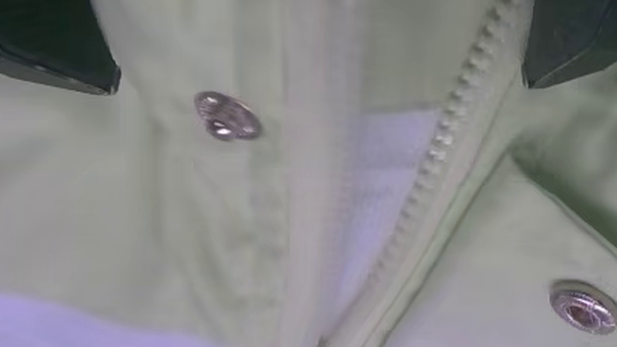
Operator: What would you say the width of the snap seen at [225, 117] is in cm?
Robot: Approximately 1.2 centimetres.
